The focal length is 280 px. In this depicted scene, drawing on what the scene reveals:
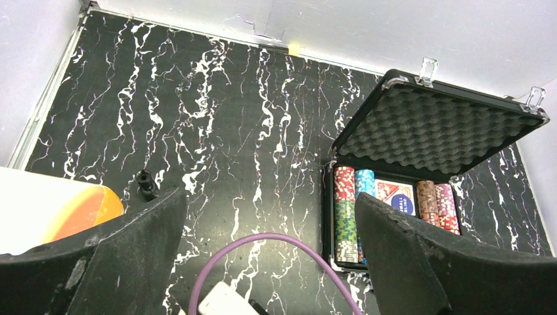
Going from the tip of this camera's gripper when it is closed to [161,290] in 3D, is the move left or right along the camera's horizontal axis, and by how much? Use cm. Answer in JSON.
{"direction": "left", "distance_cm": 4.4}

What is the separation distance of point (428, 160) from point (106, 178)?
0.613 metres

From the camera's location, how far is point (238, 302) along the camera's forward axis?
31.7 centimetres

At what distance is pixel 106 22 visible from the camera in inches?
23.12

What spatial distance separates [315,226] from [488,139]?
35.8 centimetres

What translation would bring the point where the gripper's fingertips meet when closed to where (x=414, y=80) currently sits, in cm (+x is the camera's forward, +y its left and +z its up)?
(25.6, -20.5, 13.3)

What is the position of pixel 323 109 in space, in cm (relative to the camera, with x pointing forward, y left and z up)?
(64.8, -11.4, 11.5)

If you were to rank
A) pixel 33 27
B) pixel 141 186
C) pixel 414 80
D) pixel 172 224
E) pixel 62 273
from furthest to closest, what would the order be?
pixel 33 27 > pixel 141 186 > pixel 414 80 > pixel 172 224 > pixel 62 273

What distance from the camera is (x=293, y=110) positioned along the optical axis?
626 mm

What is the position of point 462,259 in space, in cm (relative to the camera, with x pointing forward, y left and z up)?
(6.4, -4.3, -2.3)

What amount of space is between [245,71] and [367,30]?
0.297 metres

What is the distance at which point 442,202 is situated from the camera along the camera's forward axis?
58.5 centimetres

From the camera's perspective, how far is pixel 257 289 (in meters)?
0.473

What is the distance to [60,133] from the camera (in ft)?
1.588

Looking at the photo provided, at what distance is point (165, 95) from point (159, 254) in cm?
50.6

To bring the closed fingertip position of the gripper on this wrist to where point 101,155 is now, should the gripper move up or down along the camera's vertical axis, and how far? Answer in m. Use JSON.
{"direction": "up", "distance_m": 0.026}

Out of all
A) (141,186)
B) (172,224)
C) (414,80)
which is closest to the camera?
(172,224)

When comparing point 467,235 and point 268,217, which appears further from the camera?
point 467,235

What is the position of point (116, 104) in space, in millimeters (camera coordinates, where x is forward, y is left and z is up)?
(529, 294, 106)

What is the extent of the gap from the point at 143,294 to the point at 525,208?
0.899 meters

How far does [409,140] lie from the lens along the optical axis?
1.738 feet

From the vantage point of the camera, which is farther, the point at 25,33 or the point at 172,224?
the point at 25,33

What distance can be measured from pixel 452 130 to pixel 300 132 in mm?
282

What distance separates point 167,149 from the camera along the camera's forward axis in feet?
1.713

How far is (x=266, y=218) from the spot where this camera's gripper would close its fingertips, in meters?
0.383

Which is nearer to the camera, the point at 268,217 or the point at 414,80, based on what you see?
the point at 414,80

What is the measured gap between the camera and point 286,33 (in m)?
0.665
